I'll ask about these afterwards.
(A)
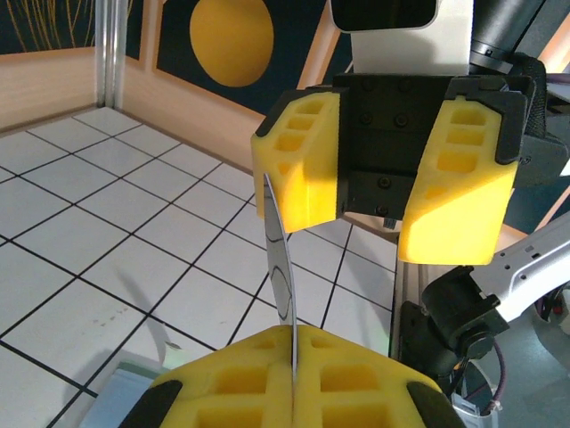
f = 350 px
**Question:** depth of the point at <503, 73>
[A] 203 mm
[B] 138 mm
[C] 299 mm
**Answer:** [A]

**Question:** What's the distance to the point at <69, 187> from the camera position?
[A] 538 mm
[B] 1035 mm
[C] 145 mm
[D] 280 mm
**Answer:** [A]

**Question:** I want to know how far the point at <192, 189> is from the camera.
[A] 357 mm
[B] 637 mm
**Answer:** [B]

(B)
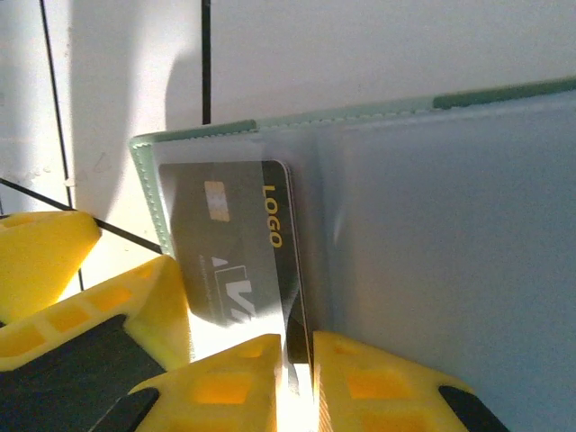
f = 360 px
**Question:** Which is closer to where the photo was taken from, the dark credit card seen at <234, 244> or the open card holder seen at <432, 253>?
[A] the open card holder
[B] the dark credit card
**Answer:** [A]

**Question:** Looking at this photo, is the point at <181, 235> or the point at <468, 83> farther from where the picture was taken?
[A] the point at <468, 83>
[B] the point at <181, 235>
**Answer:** [B]

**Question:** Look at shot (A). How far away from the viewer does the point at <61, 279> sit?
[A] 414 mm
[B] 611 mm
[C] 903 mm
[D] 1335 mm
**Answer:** [A]

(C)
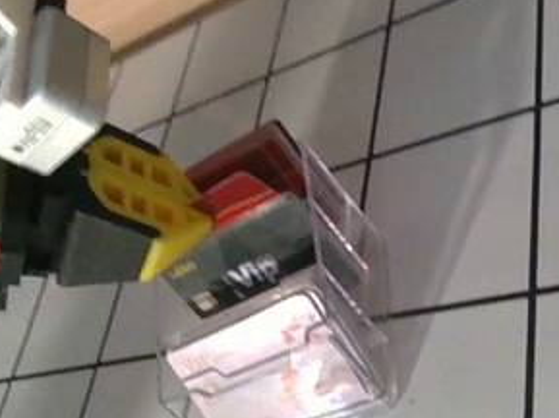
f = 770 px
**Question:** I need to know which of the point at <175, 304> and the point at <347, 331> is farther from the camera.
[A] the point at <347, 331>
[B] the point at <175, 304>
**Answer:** [B]

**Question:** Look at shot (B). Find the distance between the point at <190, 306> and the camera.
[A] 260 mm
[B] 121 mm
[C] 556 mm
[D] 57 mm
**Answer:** [B]

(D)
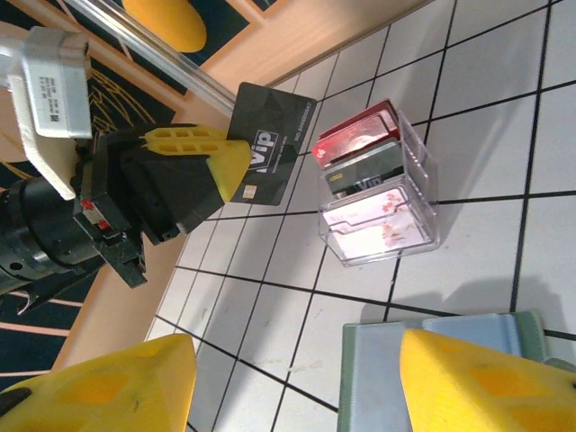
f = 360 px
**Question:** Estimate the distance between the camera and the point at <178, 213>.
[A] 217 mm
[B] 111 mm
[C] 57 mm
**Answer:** [A]

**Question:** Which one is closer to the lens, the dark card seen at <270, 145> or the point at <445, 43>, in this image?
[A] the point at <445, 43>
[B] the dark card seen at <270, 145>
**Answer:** [B]

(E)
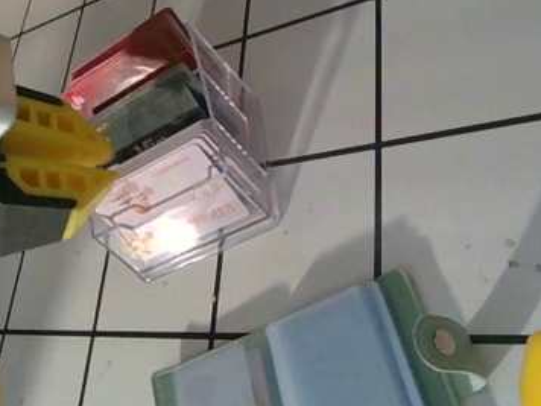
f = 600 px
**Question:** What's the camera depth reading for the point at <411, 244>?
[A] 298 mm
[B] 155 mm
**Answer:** [A]

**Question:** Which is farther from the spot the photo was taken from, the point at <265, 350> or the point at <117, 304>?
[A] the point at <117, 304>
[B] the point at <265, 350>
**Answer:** [A]

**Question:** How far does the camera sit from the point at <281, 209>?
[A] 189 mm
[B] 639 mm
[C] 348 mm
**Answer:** [C]

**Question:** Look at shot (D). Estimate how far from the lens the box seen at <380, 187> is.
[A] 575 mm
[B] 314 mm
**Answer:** [B]

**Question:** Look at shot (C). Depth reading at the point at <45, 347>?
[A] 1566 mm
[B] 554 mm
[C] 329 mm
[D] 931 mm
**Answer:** [B]

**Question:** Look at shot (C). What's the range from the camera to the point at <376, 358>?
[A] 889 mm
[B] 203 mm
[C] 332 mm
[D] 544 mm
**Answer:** [C]

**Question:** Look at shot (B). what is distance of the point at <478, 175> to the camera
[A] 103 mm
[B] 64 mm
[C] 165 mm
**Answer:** [B]

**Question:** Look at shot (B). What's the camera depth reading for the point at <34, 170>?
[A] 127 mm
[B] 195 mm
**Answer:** [B]

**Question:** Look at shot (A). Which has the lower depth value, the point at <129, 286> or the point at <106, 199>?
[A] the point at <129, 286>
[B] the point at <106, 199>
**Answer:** [A]

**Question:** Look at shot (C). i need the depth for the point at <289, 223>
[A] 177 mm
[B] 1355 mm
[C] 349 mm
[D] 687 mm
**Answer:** [C]

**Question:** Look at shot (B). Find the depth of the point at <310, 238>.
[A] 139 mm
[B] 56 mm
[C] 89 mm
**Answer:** [C]

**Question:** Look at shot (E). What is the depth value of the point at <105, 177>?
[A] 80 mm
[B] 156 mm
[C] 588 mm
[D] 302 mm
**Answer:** [D]

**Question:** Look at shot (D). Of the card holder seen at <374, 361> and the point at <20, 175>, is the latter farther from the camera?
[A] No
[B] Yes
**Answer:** [B]

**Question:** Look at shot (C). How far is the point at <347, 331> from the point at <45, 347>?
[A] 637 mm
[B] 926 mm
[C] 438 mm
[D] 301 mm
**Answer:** [D]

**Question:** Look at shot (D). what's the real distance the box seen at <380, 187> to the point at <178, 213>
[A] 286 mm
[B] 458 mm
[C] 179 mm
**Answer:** [C]

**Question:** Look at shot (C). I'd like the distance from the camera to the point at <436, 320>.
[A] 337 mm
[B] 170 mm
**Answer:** [A]

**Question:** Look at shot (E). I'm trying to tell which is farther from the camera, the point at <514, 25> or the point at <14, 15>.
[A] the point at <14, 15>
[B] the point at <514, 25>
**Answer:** [A]

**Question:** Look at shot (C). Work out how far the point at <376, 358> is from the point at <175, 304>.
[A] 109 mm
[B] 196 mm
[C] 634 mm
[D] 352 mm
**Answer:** [A]

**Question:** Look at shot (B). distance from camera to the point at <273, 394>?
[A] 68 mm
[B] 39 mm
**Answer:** [A]

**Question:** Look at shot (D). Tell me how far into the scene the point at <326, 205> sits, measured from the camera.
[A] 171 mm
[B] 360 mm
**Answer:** [B]

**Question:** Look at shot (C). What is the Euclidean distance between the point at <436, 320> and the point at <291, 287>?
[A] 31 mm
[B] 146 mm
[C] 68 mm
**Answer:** [C]

